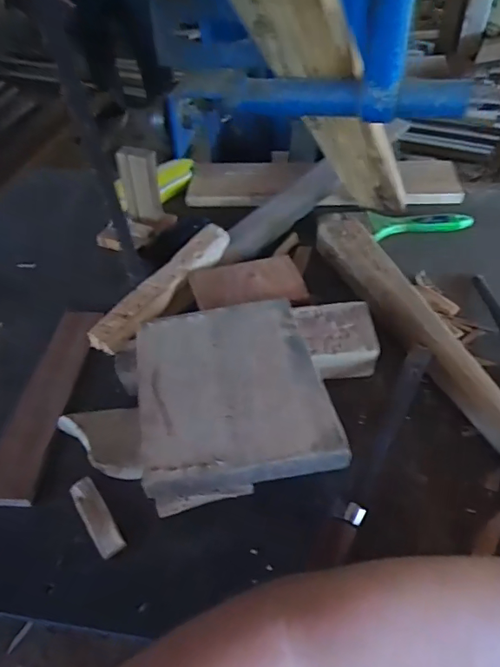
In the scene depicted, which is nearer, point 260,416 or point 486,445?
point 260,416

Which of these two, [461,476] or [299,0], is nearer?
[299,0]

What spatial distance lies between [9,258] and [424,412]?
46.1 centimetres

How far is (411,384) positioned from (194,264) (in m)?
0.253

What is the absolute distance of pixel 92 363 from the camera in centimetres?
48.8

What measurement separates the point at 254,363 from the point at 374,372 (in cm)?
13.6

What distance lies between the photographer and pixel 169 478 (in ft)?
1.081

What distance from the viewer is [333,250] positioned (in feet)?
1.819

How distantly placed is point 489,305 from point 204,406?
1.131 ft

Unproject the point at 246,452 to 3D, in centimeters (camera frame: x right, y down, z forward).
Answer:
(-0.3, 8.3, 34.1)

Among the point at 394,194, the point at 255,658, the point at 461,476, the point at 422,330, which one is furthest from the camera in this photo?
the point at 394,194

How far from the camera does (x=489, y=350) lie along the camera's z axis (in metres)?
0.485

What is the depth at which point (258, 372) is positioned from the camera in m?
0.389

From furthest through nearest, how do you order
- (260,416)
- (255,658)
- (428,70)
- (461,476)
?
(428,70) → (461,476) → (260,416) → (255,658)

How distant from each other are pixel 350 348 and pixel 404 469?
0.113 metres

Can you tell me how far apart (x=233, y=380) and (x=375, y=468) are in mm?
136

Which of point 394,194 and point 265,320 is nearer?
point 265,320

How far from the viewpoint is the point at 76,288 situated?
2.233 ft

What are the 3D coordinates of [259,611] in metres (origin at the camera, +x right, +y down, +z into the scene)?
(0.005, 0.147, 0.258)

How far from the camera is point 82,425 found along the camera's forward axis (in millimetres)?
405

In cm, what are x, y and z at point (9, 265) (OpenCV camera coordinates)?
(-26.5, -7.5, 53.6)

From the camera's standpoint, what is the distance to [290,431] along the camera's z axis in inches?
13.73

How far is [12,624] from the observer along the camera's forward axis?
910 mm
